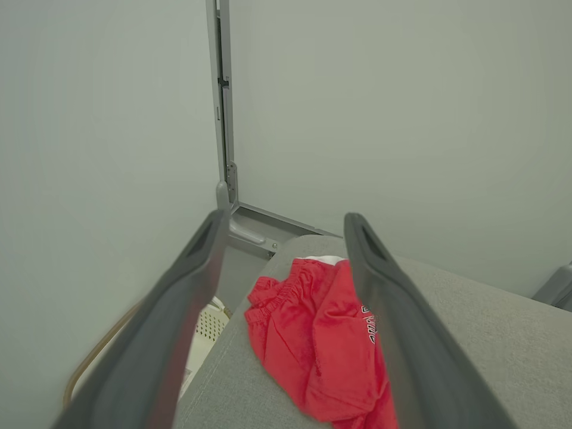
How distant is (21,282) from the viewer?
37.3cm

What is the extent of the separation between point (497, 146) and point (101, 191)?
30.94 inches

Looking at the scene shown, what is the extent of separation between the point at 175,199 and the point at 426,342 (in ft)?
2.269

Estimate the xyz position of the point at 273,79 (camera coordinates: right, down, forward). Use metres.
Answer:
(-0.030, -0.343, 0.721)

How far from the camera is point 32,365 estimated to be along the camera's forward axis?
42.5cm

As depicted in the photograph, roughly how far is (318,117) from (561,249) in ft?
2.212

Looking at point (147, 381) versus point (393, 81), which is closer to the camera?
point (147, 381)

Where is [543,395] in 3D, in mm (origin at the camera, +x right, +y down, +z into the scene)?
(305, 215, 340)

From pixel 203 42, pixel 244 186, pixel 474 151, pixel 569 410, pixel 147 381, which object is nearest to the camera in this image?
pixel 147 381

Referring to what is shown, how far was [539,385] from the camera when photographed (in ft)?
1.143

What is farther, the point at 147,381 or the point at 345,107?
the point at 345,107

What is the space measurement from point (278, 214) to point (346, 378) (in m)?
0.708

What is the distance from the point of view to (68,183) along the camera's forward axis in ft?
1.306

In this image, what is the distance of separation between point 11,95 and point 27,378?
419 mm

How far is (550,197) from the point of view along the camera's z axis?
2.108 feet

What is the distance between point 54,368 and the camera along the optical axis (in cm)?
47.0

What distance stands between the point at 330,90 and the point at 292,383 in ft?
2.014

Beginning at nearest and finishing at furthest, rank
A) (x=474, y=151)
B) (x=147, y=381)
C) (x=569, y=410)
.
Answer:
(x=147, y=381) < (x=569, y=410) < (x=474, y=151)

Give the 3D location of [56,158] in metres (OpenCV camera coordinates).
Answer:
(-0.309, -0.076, 0.370)

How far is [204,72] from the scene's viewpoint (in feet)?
2.098

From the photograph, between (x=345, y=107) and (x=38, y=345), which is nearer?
(x=38, y=345)

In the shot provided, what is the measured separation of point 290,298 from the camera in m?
0.393

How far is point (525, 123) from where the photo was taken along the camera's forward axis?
58.2 centimetres
